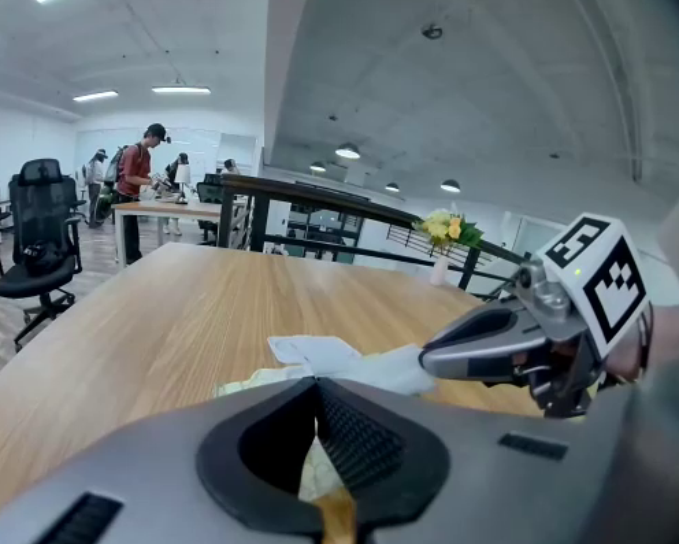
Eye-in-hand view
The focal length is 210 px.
which is nearer, the spot at pixel (214, 393) or the spot at pixel (456, 162)
=> The spot at pixel (214, 393)
which is nearer, the spot at pixel (312, 298) or the wet wipe at (403, 369)
=> The wet wipe at (403, 369)
which is nearer, the spot at pixel (360, 213) or the spot at pixel (393, 247)
=> The spot at pixel (360, 213)
which is nearer, the spot at pixel (214, 103) or the spot at pixel (311, 326)
=> The spot at pixel (311, 326)
What's the straight distance from the spot at pixel (312, 298) over to the wet wipe at (403, 369)? Measure in cm.
=> 30 centimetres
Could you tell me how far apart the spot at pixel (360, 213) and the spot at pixel (214, 393) really are? Measure in cm.
=> 85 centimetres
